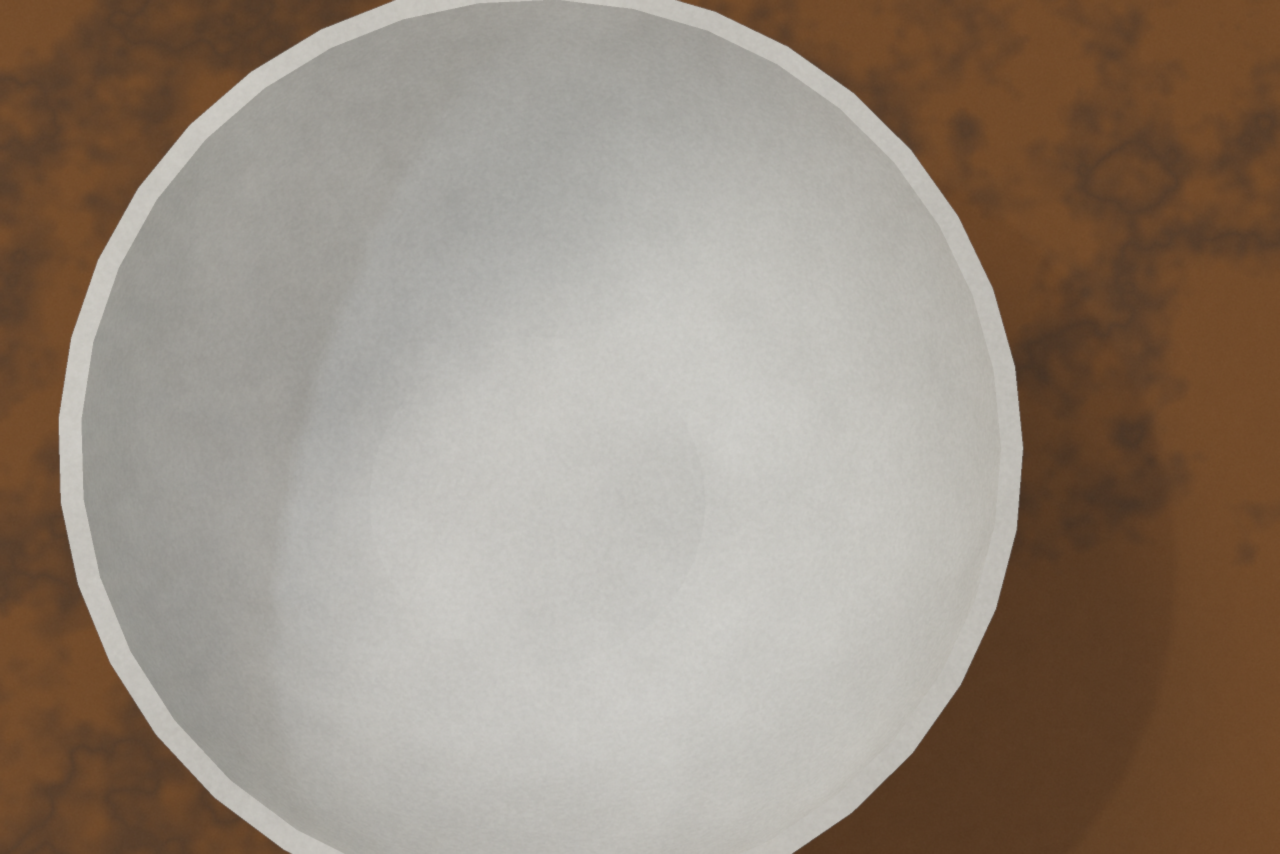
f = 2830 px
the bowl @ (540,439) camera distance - 43.2cm
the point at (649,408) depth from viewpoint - 43.4cm
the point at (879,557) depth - 41.4cm
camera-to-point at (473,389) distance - 43.3cm
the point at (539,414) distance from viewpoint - 43.3cm
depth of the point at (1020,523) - 43.7cm
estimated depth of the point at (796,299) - 42.5cm
